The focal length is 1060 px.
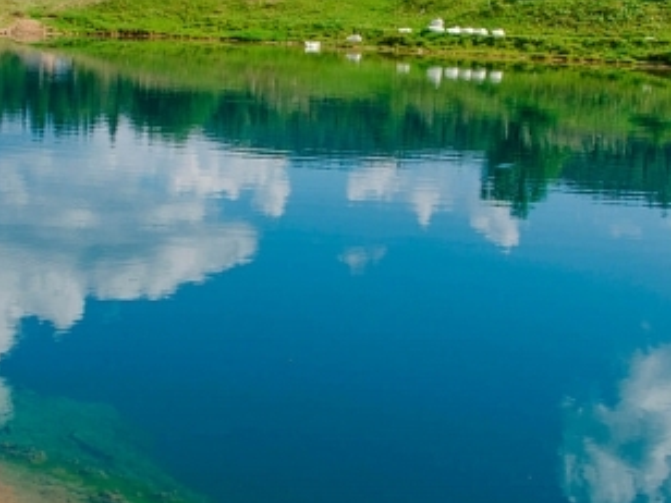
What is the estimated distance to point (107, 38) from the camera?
61.3m

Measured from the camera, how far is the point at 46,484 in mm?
10850

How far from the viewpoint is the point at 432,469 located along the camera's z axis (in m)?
11.8

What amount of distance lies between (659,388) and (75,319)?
8.16 m

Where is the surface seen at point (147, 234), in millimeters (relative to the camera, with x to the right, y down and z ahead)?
(-3658, -334, 20442)

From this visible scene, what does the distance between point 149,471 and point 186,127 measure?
74.6 feet

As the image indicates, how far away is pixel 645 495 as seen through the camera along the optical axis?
11.7 metres

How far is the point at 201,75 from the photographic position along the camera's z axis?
45748 millimetres

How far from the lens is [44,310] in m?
16.0

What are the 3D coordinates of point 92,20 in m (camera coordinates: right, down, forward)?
(-15.01, -14.29, 64.03)

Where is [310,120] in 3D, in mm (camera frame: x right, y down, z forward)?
(-829, -4282, 34741)

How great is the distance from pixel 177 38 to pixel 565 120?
3152 centimetres

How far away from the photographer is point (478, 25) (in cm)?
5857

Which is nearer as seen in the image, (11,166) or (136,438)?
(136,438)

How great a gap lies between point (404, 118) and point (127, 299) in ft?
67.3

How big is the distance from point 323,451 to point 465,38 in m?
47.1

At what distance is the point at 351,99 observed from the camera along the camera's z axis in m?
39.6

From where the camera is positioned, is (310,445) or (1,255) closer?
(310,445)

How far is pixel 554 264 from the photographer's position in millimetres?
19780

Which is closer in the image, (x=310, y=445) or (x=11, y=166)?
(x=310, y=445)

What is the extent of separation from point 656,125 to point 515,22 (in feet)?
77.8

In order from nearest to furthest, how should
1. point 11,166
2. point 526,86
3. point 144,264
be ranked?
point 144,264
point 11,166
point 526,86

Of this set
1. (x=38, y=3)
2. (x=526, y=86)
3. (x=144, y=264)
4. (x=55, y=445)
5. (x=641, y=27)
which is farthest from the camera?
(x=38, y=3)
